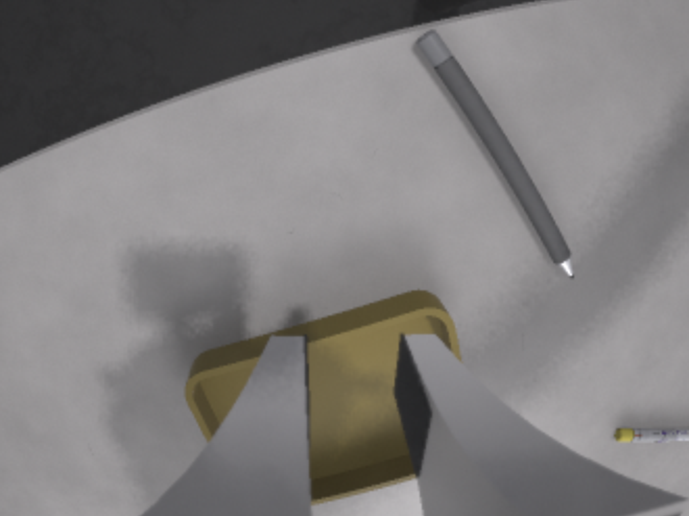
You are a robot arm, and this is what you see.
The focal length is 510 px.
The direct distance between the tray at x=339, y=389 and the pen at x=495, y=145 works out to 133 mm.
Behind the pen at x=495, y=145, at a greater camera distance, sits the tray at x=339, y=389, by 39 mm.
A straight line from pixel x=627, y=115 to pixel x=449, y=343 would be 137 mm long.
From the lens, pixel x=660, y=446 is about 295 mm away.
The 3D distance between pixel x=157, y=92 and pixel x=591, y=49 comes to 961 mm.
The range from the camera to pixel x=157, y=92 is 983 mm.
